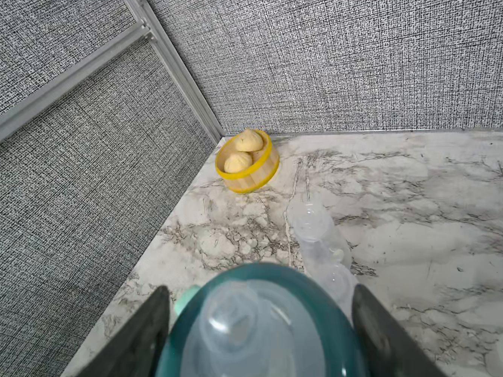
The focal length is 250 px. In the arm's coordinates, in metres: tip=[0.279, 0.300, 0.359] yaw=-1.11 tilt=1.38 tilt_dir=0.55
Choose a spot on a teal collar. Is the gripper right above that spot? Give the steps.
Teal collar: at (184, 350)
Spot straight below the gripper: (263, 303)
Offset right in the image: about -0.017 m
Offset up in the image: about -0.017 m
Image right, in the arm's axes = (cos(yaw), sin(yaw)) = (cos(-1.11), sin(-1.11)) = (0.445, -0.896)
Image up, in the arm's axes = (-sin(yaw), cos(yaw)) = (0.896, 0.445)
Move = offset right * image right + offset up * image up = -0.017 * (0.445, -0.896) + (-0.017) * (0.896, 0.445) = (-0.023, 0.008) m
Target = tip + move = (0.279, 0.300) + (-0.023, 0.008) = (0.256, 0.308) m
Length of the move = sqrt((-0.023)^2 + 0.008^2) = 0.024 m
Lined up (within 0.02 m)? 0.024 >= 0.02, so no
